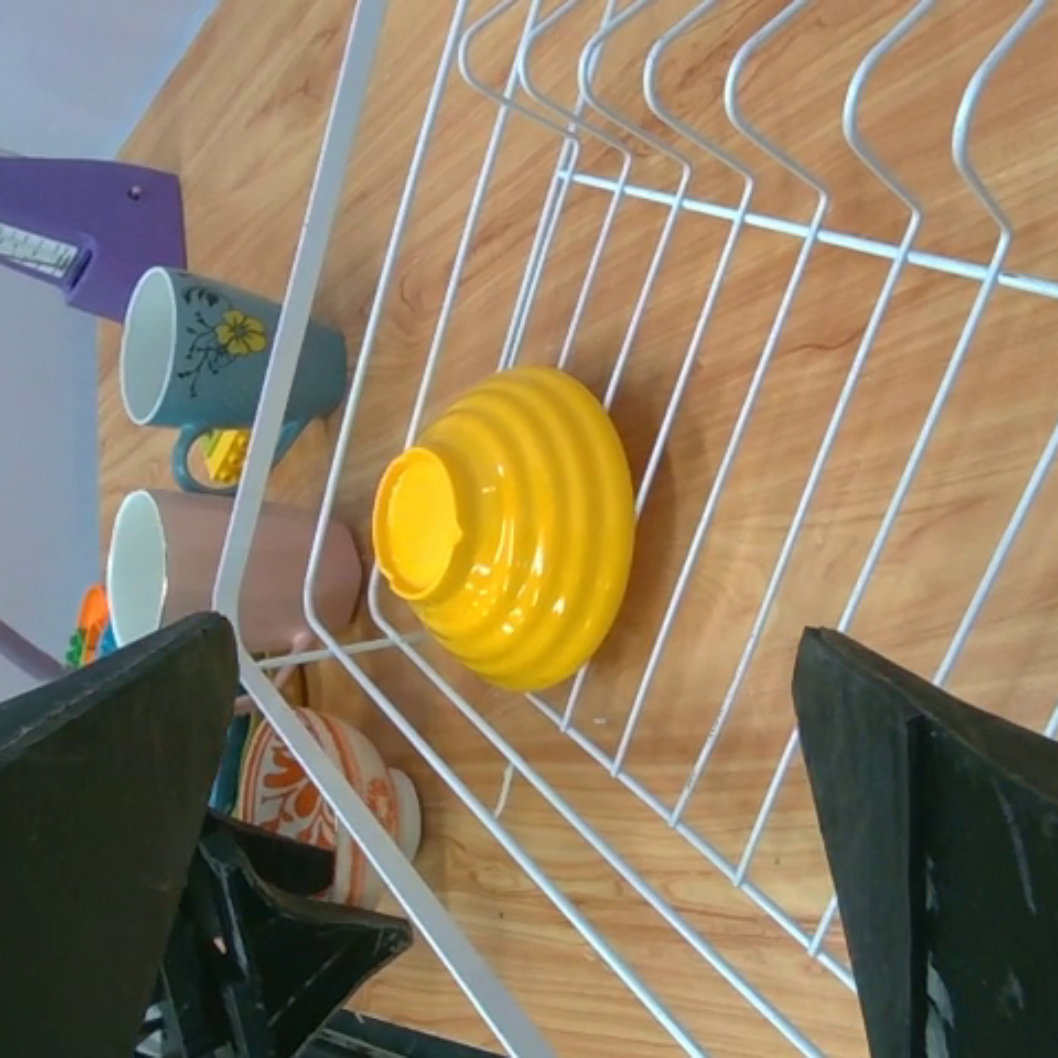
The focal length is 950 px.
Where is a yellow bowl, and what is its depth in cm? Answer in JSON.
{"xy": [501, 534], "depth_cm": 32.4}
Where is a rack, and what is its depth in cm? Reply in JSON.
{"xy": [704, 203], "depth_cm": 34.8}
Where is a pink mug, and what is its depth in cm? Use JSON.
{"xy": [170, 523], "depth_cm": 43.8}
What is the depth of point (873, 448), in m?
0.293
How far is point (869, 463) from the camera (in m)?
0.295
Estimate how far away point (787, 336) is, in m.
0.320
